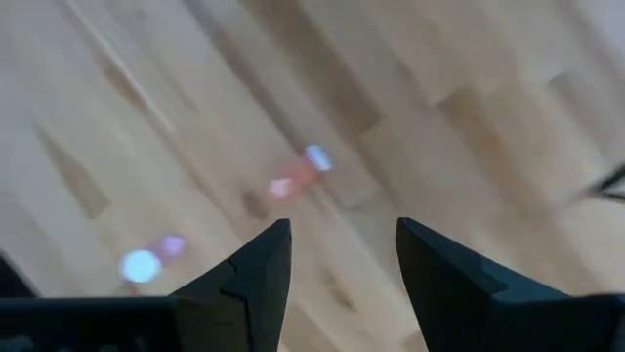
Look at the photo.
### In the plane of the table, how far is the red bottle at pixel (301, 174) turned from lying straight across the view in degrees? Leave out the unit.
42

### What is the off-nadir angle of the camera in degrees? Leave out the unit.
7

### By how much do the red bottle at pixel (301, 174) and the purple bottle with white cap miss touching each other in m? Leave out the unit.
0.099

